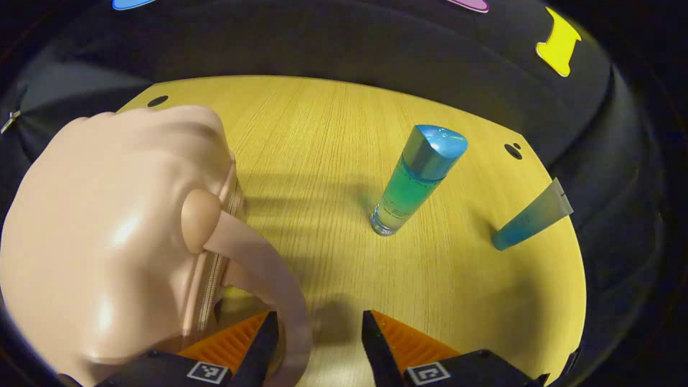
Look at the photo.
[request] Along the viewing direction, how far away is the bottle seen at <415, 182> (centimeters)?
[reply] around 18.0 centimeters
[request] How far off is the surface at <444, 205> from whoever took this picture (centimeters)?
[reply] around 31.0 centimeters
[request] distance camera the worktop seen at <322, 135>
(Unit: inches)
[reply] around 14.2 inches
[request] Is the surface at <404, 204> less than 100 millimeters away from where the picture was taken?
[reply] no
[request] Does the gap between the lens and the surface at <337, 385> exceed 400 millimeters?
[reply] no
